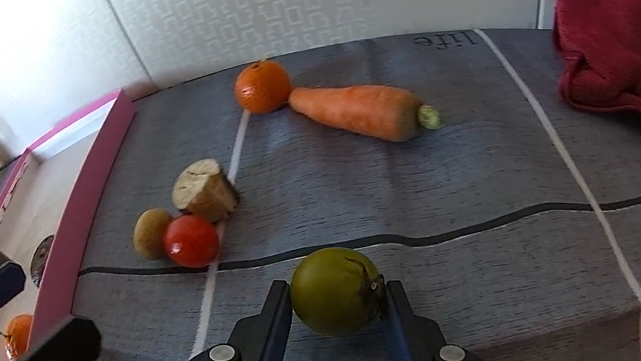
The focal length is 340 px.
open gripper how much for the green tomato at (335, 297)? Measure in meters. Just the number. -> 0.031
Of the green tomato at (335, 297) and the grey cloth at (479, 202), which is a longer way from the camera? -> grey cloth
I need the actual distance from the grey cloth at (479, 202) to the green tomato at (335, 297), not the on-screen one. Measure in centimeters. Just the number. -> 8.5
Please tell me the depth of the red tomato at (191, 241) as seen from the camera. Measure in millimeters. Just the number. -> 147
